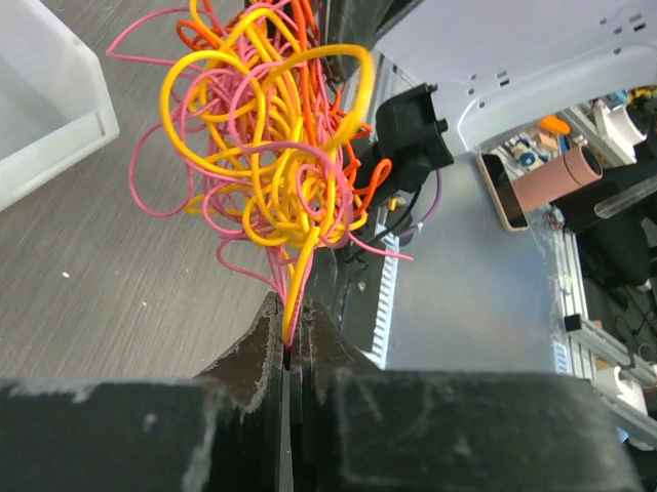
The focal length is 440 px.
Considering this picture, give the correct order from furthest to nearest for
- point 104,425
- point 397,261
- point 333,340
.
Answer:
point 397,261
point 333,340
point 104,425

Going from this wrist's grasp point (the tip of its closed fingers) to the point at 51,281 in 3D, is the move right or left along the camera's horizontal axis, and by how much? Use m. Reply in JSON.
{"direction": "left", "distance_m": 0.194}

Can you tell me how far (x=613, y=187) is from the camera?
0.88 metres

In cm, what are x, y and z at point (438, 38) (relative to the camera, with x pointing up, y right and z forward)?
(33.0, 17.4, 71.3)

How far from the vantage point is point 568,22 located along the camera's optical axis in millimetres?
656

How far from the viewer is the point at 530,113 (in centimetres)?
41.8

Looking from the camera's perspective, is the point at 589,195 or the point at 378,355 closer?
the point at 378,355

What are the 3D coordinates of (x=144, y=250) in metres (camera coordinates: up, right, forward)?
(-0.004, -0.157, 0.369)

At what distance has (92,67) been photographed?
32.2 centimetres

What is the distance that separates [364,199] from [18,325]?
35.4cm

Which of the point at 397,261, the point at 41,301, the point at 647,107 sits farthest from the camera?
the point at 647,107

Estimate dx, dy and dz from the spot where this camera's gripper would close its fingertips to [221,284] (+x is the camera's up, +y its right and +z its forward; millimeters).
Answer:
(-17, -87, 254)

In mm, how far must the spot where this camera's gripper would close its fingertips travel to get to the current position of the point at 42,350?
244

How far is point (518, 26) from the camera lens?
2.221 feet

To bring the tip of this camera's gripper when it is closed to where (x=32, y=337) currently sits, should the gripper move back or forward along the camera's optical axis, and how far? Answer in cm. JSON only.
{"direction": "forward", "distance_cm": 14.6}

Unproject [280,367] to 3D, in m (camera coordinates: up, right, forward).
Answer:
(-0.024, -0.009, 0.087)

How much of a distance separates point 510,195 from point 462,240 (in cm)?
20.2

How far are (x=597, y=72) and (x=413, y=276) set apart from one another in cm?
29.1

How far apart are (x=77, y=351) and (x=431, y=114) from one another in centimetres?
37.5

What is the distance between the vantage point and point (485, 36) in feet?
2.29

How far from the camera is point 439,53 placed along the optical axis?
28.88 inches

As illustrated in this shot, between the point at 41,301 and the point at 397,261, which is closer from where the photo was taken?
the point at 41,301

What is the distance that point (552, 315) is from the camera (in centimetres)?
75.7

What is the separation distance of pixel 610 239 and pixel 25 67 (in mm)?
2721

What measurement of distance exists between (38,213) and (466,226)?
22.61 inches

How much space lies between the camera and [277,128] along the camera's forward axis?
5.47 inches

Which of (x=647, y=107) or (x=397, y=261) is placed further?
(x=647, y=107)
